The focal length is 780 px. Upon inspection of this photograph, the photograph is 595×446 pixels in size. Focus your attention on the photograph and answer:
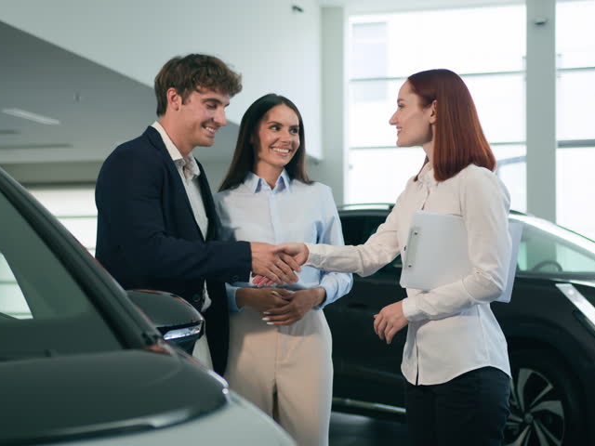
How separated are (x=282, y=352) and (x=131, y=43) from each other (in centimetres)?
430

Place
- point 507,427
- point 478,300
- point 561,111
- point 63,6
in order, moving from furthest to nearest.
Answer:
point 561,111, point 63,6, point 507,427, point 478,300

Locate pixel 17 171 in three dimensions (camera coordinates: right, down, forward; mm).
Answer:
(-4920, -906, 13578)

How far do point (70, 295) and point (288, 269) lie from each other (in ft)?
3.05

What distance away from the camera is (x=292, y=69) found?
11.0 m

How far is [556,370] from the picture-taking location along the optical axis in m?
3.60

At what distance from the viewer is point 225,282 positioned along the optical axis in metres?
1.90

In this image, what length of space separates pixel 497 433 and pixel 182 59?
1.19 meters

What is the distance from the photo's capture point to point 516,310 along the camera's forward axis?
3.70 metres

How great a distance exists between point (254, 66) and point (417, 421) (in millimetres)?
7417

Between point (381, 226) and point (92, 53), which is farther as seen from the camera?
point (92, 53)

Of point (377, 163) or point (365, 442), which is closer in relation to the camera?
point (365, 442)

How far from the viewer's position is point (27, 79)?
20.8 feet

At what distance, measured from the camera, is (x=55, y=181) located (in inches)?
525

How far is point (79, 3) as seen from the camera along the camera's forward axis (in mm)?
5134

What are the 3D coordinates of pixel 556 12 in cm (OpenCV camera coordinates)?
(394, -321, 1208)

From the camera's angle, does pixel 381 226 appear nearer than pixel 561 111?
Yes

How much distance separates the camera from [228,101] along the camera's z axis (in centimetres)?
212

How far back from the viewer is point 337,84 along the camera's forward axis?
1302 centimetres

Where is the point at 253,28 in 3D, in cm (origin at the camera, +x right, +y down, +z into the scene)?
(-50, -221, 885)

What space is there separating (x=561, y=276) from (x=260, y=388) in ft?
7.27

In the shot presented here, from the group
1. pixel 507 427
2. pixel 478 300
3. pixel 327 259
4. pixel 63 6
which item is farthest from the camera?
pixel 63 6

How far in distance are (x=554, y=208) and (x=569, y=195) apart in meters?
0.44
